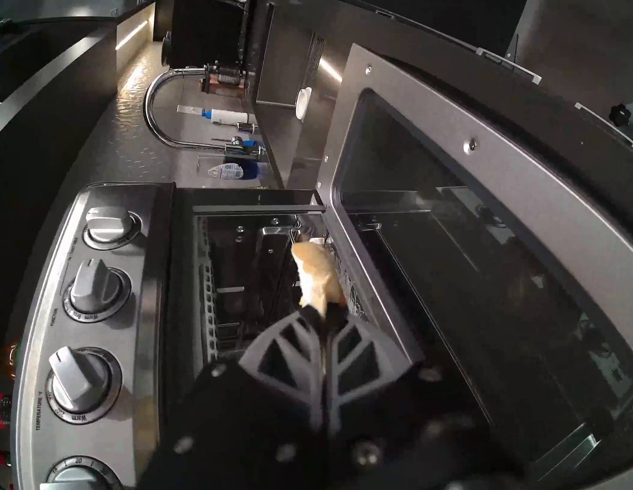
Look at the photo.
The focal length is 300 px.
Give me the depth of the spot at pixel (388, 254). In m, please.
0.354 metres
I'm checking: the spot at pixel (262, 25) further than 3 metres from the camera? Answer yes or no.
no
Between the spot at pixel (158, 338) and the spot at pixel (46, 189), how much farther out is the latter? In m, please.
0.455 metres
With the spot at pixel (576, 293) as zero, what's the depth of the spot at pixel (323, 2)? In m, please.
0.404 metres
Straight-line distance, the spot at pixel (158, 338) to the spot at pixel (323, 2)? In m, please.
0.644 metres
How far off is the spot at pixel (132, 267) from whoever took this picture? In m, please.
0.227 metres
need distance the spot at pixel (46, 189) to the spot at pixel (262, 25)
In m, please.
0.969 metres
